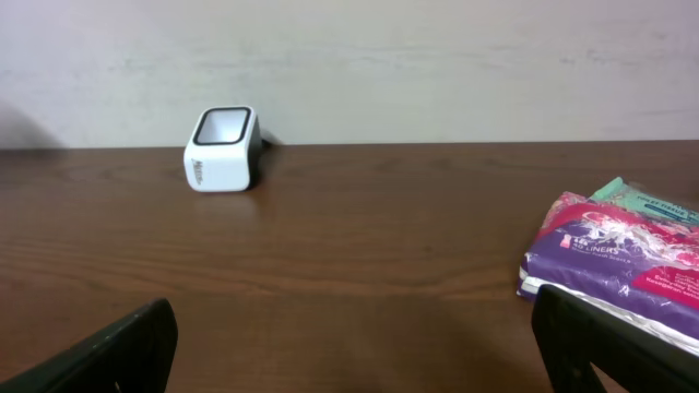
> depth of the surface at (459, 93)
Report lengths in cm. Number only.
56.1
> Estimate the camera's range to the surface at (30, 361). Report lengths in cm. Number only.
27.8
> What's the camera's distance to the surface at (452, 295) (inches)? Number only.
12.4
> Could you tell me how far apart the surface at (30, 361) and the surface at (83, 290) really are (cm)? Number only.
7.5
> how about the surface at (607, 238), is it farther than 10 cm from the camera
yes
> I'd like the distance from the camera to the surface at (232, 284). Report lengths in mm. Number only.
340
